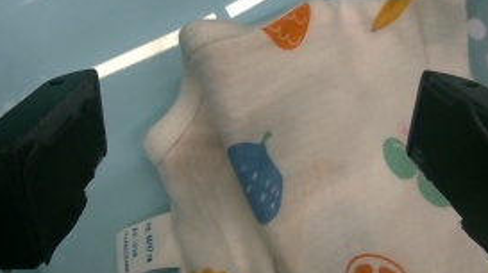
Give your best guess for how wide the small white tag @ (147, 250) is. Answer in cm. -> Maybe 2.2 centimeters.
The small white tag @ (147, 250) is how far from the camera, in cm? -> 14.2 centimeters.
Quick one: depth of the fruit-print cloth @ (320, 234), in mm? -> Depth: 137 millimeters.
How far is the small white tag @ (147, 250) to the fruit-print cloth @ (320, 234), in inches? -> The distance is about 2.5 inches.
